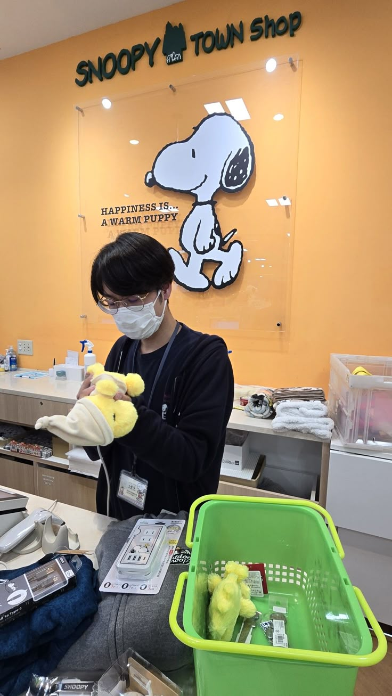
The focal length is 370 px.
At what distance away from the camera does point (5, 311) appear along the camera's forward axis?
285cm

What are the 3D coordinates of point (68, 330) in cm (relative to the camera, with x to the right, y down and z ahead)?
(-89, -12, 260)

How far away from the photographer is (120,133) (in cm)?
227

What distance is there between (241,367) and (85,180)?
1578mm

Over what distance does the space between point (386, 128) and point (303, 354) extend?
1105 millimetres

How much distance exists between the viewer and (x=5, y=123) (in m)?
2.66

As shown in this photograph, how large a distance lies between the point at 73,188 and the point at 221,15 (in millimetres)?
1287

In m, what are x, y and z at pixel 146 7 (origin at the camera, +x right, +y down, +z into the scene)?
(-0.28, -1.89, 2.06)

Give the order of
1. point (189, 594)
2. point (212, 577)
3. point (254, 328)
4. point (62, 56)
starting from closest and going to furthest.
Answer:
point (189, 594) < point (212, 577) < point (254, 328) < point (62, 56)

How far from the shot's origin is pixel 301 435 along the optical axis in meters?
1.53

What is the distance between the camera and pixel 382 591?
1.48 meters

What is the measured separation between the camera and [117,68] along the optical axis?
88.1 inches

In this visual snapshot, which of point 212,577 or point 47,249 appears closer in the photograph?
point 212,577

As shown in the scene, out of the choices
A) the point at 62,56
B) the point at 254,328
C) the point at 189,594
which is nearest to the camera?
the point at 189,594

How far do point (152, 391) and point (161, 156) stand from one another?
166 centimetres

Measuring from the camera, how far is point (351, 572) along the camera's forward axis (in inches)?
59.5

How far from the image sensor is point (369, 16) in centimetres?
166

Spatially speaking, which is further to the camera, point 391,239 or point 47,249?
point 47,249

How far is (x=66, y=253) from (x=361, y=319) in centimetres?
193

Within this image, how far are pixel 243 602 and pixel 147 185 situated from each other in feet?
7.06

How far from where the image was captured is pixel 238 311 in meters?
2.07

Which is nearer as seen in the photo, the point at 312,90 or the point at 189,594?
the point at 189,594

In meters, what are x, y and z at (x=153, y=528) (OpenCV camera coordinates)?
(-0.09, 0.38, 0.79)
